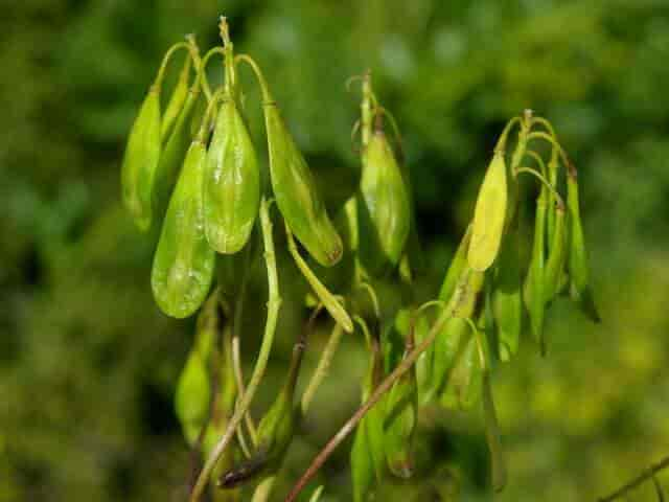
What would you say the width of the drooping seed pod at column 183, row 244 is?
Answer: I'd say 0.005 m.
Any idea how wide the curved pod at column 230, row 183 is?
Answer: The curved pod at column 230, row 183: about 0.005 m.
Okay, and how long is the drooping seed pod at column 183, row 244?
Answer: Estimated 0.018 m.
